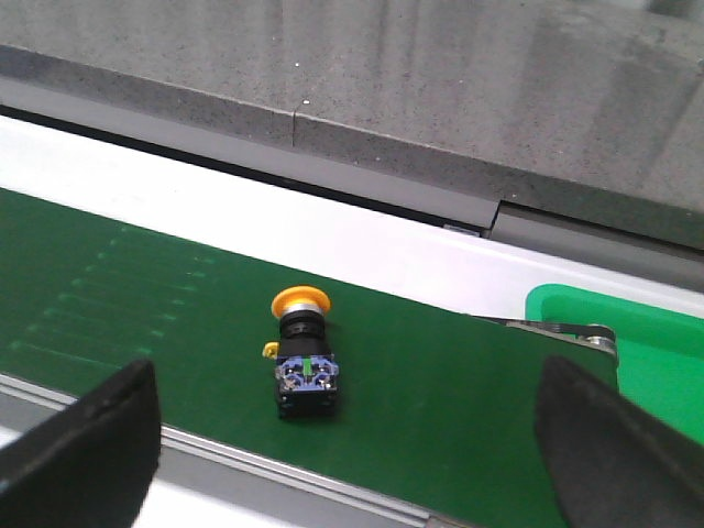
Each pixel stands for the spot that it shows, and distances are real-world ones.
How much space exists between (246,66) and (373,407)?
41.9 cm

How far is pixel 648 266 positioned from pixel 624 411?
536 mm

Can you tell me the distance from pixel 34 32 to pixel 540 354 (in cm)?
60.6

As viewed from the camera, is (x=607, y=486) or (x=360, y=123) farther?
(x=360, y=123)

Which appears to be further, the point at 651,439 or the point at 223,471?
the point at 223,471

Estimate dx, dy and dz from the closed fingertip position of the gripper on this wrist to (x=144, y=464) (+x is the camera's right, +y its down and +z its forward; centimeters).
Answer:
(-3.9, 0.6, -2.0)

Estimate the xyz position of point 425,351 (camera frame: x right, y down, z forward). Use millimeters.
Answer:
(52, 68, 367)

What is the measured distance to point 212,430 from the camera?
0.309 meters

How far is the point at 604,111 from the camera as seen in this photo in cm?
61.9

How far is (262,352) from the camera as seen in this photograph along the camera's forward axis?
352 mm

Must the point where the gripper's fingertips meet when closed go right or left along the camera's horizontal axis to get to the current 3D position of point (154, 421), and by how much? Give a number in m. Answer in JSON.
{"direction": "left", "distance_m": 0.039}

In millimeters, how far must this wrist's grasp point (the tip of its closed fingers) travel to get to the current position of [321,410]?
211

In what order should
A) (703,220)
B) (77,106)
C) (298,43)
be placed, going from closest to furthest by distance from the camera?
(703,220) → (77,106) → (298,43)

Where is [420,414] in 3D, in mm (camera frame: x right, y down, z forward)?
(44, 99, 331)

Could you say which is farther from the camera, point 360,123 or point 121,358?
point 360,123

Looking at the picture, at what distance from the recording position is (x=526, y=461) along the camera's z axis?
1.036 ft

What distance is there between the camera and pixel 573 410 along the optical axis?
0.301ft

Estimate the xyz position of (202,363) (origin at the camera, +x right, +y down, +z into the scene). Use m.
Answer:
(-0.091, 0.070, 0.341)

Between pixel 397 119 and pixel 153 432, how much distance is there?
48.7 cm

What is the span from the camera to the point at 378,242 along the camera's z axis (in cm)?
54.6

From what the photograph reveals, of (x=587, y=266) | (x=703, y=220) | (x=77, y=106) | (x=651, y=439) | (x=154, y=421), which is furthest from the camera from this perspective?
(x=77, y=106)

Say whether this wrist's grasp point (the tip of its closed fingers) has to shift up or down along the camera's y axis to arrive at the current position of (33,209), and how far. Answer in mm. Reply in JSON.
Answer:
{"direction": "up", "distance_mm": 65}

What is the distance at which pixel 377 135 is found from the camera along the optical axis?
52.4 centimetres

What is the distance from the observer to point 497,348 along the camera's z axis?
37.5 centimetres

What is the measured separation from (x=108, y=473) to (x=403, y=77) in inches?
23.43

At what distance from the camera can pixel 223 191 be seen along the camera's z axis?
57.9 centimetres

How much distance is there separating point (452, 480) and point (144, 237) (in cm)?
28.0
